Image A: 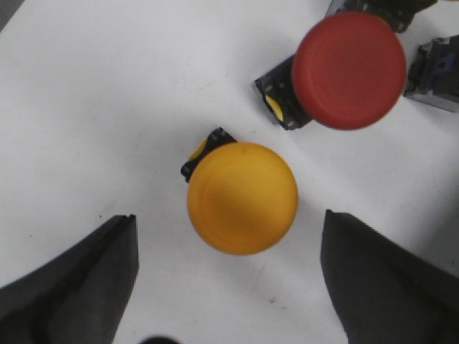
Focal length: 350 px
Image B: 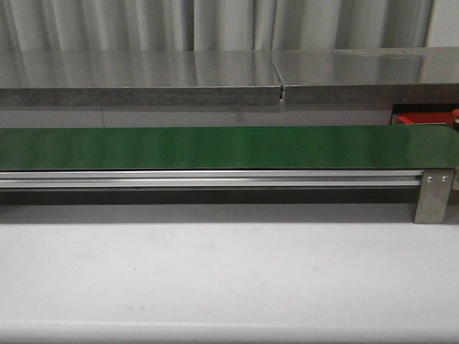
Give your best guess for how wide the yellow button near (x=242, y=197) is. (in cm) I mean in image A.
around 3.8 centimetres
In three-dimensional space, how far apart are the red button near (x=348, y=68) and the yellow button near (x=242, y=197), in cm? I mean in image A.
around 5.6 centimetres
